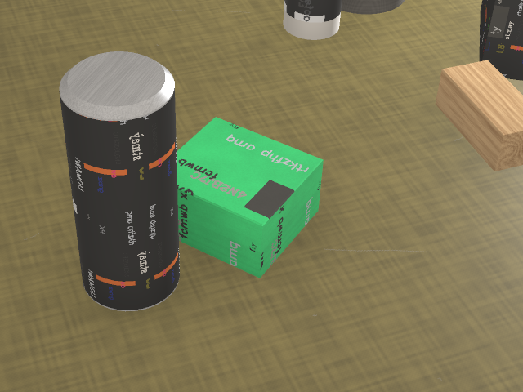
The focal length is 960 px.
The distance from the camera to the box near (243,194) is 52.4 cm.
Weighing the block near (485,111) against the spot at pixel (136,126) for camera distance, the nearer is the spot at pixel (136,126).
The spot at pixel (133,107) is at a depth of 42.6 cm.
From where the picture was taken, the can near (123,177) is about 44.6 cm away.
The spot at pixel (128,172) appears at a camera distance of 44.5 cm.
Seen from the camera, the spot at pixel (381,103) lies at a depth of 66.5 cm.
The spot at pixel (350,284) is at a depth of 53.3 cm.
